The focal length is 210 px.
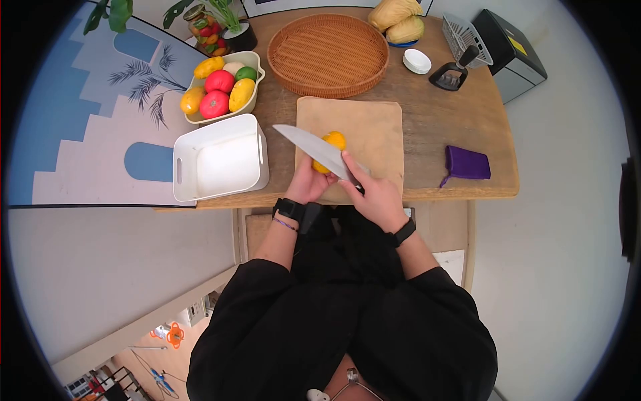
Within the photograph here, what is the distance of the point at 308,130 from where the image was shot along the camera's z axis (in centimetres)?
46.8

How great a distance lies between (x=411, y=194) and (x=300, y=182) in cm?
28.1

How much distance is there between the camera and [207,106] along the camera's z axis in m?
0.395

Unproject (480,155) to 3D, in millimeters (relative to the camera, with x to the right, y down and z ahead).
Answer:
(454, -157, 448)

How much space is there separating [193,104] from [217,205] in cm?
27.9

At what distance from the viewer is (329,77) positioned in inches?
19.00

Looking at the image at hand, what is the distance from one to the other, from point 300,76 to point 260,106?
144mm

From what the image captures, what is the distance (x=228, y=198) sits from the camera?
0.491 meters

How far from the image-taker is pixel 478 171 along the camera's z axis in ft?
1.457

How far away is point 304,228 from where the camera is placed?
1.367 feet

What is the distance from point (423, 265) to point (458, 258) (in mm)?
1281

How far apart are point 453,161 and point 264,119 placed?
51.7 centimetres

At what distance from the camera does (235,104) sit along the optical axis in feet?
1.311

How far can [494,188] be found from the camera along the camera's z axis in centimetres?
47.2

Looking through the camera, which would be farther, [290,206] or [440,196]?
[440,196]

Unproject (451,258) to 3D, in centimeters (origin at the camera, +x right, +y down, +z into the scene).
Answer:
(94.7, 35.6, 127.1)

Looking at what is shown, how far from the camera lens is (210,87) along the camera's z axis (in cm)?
38.2

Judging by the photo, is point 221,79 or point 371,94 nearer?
point 221,79

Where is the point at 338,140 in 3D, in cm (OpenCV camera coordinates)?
(3.0, -13.4, 37.7)

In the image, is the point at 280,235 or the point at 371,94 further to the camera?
the point at 371,94

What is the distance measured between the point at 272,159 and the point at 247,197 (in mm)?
118
